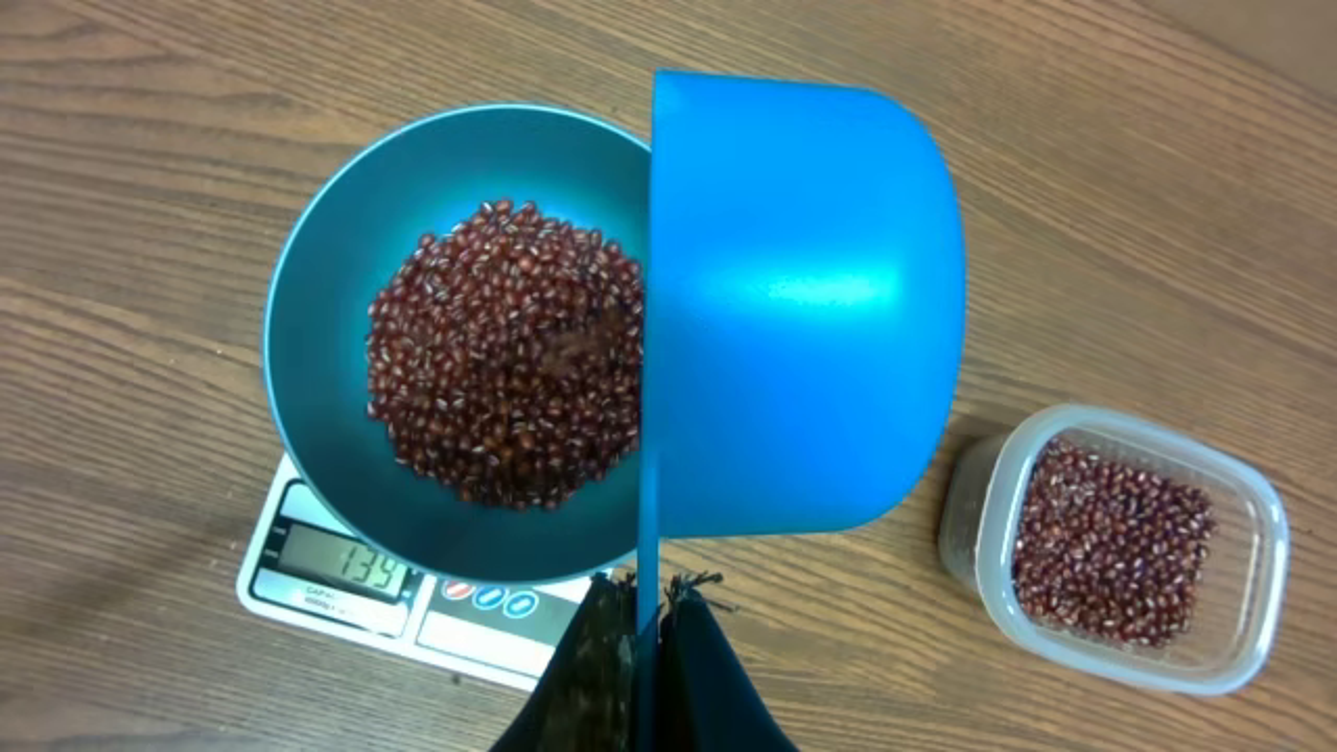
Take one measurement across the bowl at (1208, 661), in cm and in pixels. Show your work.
Actual size ≈ 11.8 cm
Edges: (1080, 667), (1153, 425)
Apparent size = sqrt((1153 - 1080)^2 + (667 - 425)^2) = 253 px
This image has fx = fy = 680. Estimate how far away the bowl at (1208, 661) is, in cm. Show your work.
Distance from the camera = focal length * actual size / apparent size = 680 * 11.8 / 253 = 31.7 cm
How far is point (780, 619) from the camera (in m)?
0.353
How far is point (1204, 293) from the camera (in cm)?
42.1
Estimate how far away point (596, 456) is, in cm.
28.4
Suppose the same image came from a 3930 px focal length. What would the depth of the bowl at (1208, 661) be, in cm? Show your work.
Distance from the camera = focal length * actual size / apparent size = 3930 * 11.8 / 253 = 183.3 cm
